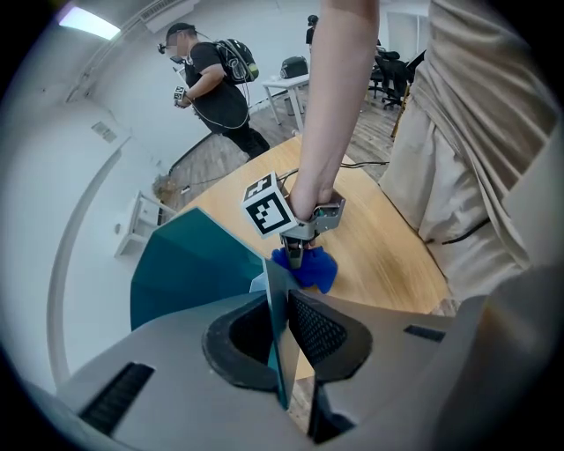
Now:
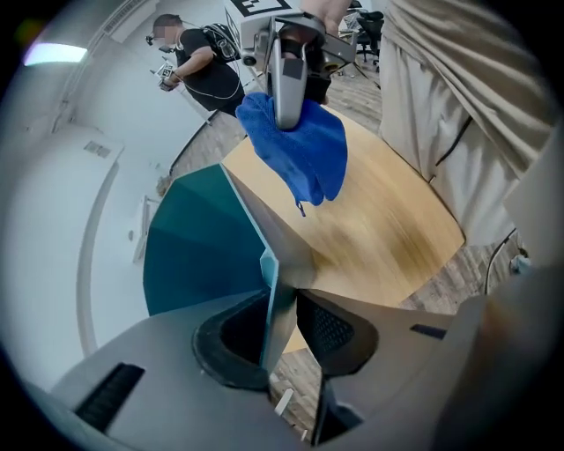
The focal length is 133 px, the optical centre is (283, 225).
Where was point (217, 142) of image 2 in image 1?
[221, 152]
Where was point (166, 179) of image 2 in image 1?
[165, 178]
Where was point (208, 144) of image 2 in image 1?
[212, 152]
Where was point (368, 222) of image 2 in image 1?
[357, 271]
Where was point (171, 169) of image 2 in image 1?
[171, 169]
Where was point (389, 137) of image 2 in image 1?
[388, 188]
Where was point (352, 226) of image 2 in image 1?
[341, 273]
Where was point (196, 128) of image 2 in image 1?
[204, 136]
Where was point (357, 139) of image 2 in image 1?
[357, 185]
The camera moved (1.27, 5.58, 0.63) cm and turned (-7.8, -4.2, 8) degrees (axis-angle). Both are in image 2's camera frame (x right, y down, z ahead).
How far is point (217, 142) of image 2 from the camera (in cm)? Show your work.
In image 1: (221, 152)
Lens distortion: too large to triangulate
Estimated depth ≈ 220.9 cm
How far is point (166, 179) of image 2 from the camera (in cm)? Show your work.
In image 1: (165, 178)
Lens distortion: too large to triangulate
Estimated depth ≈ 245.3 cm
